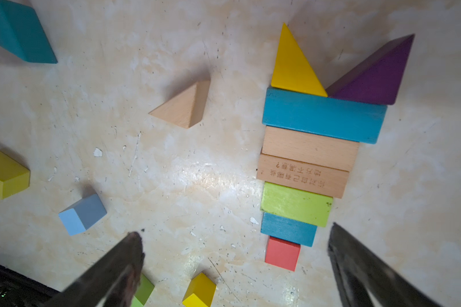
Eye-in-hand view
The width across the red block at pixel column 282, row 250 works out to 3.1 cm.
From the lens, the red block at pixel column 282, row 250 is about 19.1 cm away.
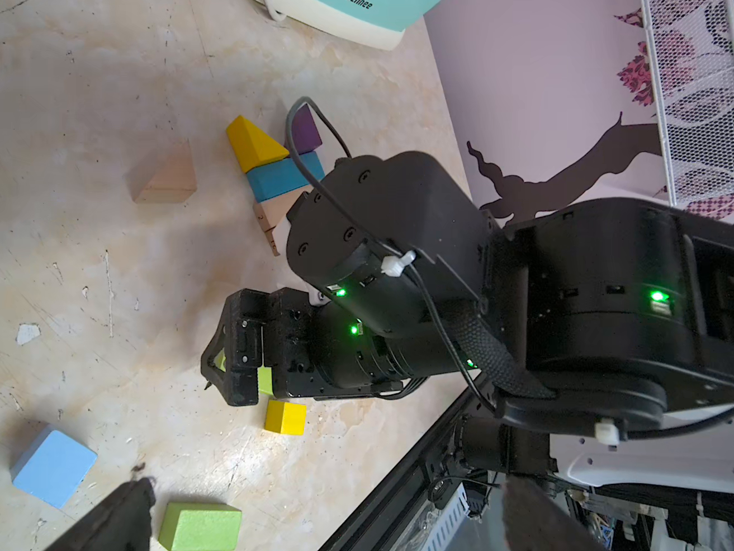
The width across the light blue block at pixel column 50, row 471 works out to 3.3 cm.
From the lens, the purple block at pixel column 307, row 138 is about 38.9 cm away.
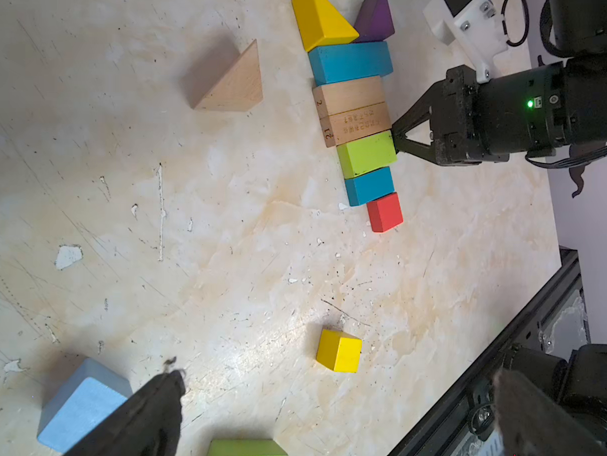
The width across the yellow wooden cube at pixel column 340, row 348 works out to 3.4 cm.
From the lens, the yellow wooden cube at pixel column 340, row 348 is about 26.8 cm away.
